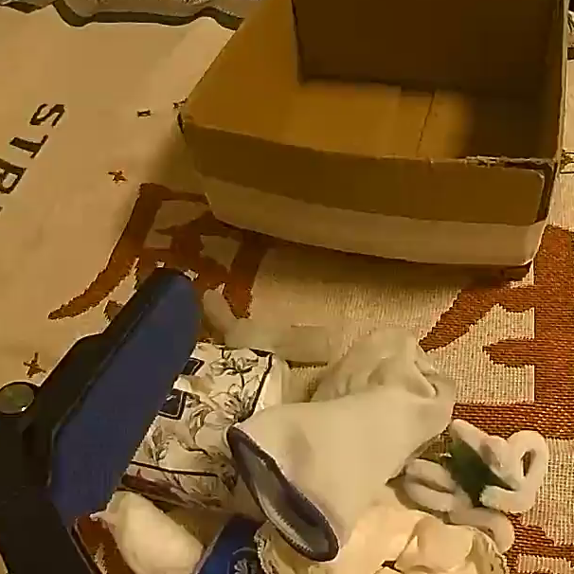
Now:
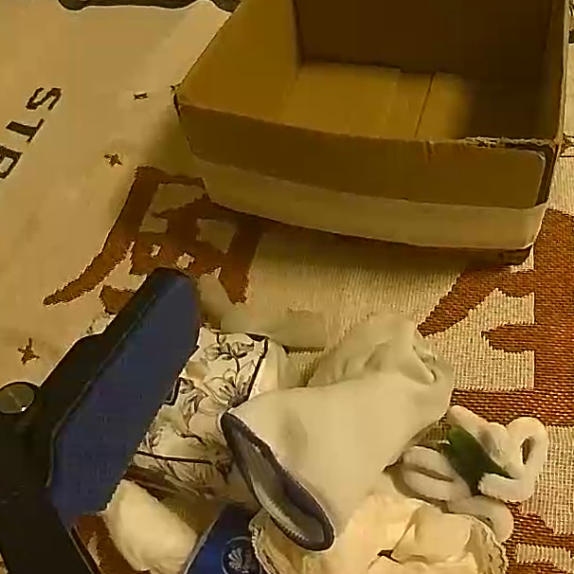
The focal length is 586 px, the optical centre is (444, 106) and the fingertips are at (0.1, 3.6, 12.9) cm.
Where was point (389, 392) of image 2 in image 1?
[392, 406]
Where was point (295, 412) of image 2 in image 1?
[299, 426]
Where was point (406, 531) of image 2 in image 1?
[409, 542]
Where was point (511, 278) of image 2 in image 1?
[511, 293]
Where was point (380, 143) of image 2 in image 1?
[382, 162]
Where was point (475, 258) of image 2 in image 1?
[477, 274]
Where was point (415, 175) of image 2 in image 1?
[416, 193]
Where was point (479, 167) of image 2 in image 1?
[480, 184]
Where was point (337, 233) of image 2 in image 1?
[339, 250]
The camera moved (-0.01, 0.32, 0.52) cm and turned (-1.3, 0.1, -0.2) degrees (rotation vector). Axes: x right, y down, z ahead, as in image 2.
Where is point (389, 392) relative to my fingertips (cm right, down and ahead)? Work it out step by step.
Same point in image 1: (392, 406)
Lens distortion: too large to triangulate
Estimated depth ≈ 21.7 cm
Right of the camera ≈ -2.2 cm
Down from the camera ≈ 11.6 cm
Offset = (right, down, depth) - fingertips = (-2.2, 11.6, 21.7) - (0.1, 3.6, 12.9) = (-2.3, 8.0, 8.8) cm
Between the fingers? no
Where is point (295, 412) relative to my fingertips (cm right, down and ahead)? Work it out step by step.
Same point in image 1: (299, 426)
Lens distortion: too large to triangulate
Estimated depth ≈ 19.4 cm
Right of the camera ≈ -5.6 cm
Down from the camera ≈ 11.5 cm
Offset = (right, down, depth) - fingertips = (-5.6, 11.5, 19.4) - (0.1, 3.6, 12.9) = (-5.7, 7.9, 6.5) cm
Between the fingers? no
